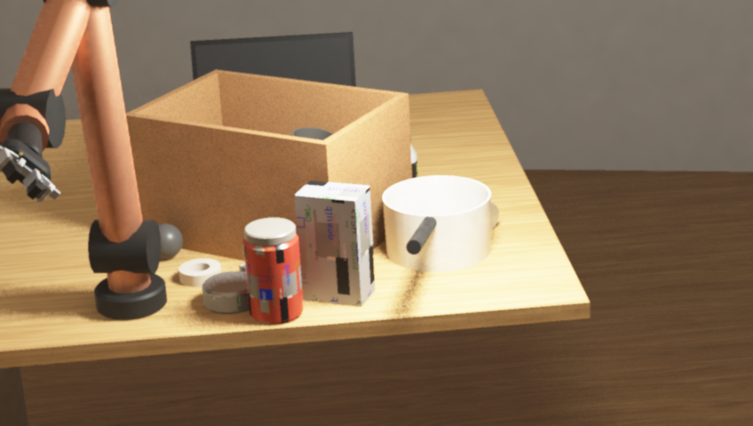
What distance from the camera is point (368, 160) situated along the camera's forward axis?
95.74 inches

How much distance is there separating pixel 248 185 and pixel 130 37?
2650 millimetres

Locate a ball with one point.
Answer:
[170,240]

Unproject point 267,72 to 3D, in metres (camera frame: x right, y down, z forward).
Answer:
(-0.208, -0.269, 2.968)

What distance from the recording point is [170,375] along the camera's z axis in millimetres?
3735

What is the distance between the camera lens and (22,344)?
2.236m

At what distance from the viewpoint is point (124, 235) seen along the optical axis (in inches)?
88.95

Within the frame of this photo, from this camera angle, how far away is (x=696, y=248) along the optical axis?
4.277 metres

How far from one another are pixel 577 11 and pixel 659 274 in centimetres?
96.1

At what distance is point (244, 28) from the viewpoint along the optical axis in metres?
4.874

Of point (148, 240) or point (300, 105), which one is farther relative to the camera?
point (300, 105)

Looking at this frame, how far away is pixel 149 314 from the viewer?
2.299m

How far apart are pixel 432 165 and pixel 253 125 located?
1.164ft

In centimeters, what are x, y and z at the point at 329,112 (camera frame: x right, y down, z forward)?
(-7.8, -16.8, 259.3)

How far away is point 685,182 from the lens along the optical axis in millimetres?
4733

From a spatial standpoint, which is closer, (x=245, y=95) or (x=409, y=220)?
(x=409, y=220)

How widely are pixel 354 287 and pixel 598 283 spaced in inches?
75.40

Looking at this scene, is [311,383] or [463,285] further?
[311,383]
